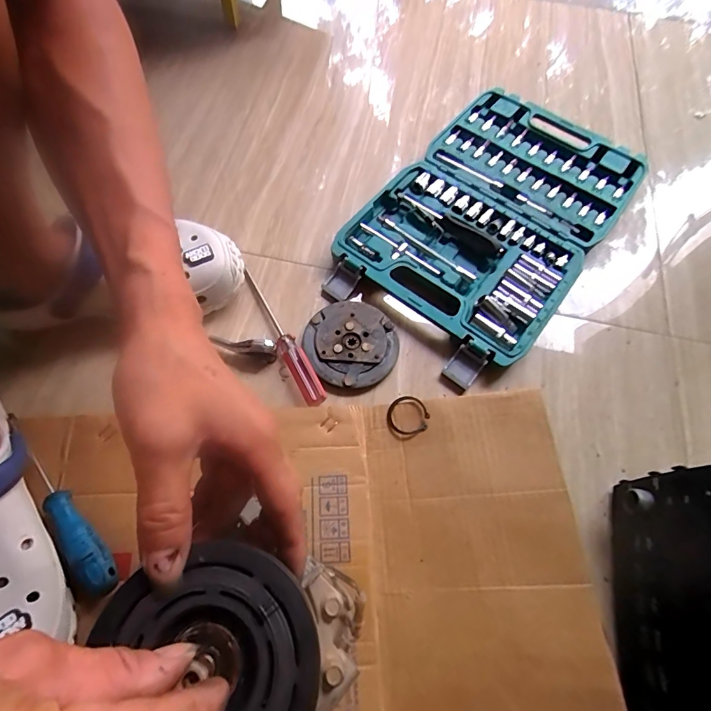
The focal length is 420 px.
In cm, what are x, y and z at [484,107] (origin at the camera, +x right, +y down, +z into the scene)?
(17.0, -33.1, 57.0)

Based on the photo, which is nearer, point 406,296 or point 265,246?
point 406,296

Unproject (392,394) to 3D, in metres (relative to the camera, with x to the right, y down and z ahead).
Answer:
(0.036, 0.039, 0.434)

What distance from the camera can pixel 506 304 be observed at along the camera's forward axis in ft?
1.507

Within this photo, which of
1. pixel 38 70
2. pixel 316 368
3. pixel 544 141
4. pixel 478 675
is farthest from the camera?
pixel 544 141

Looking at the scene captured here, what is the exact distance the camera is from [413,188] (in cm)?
51.7

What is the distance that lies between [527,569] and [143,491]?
30.4 centimetres

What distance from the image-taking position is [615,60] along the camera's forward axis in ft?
2.083

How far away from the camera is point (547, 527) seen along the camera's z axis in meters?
0.354

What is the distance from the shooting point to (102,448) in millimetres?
384

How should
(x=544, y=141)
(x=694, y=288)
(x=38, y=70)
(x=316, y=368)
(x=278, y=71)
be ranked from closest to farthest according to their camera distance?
(x=38, y=70) → (x=316, y=368) → (x=694, y=288) → (x=544, y=141) → (x=278, y=71)

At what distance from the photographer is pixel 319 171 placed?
553 millimetres

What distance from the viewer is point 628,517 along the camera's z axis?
37.7cm

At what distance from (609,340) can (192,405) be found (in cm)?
46.6

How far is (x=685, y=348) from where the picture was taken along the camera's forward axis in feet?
1.623

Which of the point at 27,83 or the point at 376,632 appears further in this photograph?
the point at 376,632

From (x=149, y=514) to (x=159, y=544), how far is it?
15mm

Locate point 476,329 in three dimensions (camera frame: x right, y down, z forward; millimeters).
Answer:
(123, -27, 442)

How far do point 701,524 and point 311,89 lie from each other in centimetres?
67.1

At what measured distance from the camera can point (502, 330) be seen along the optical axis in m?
0.444

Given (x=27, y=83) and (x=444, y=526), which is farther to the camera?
(x=444, y=526)

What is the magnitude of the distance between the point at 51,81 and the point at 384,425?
0.350 metres

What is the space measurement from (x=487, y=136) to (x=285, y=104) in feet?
0.936
